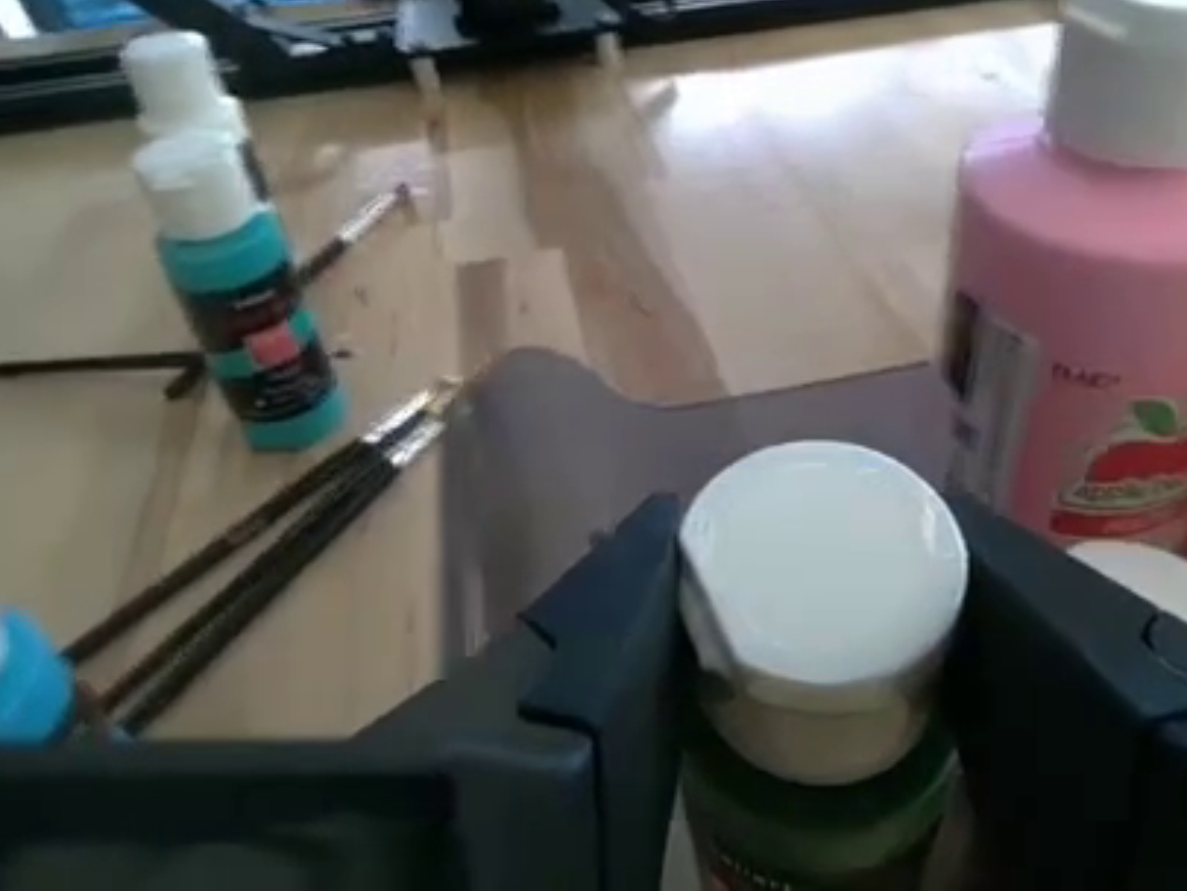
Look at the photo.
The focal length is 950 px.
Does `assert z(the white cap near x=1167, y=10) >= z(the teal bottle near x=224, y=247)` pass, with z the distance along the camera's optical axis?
No
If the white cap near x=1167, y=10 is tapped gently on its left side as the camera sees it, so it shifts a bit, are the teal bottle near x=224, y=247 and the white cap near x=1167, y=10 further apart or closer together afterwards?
Further apart
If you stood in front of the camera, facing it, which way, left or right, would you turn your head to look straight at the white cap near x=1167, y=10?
Left
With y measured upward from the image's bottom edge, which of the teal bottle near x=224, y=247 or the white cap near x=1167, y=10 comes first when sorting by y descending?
The white cap
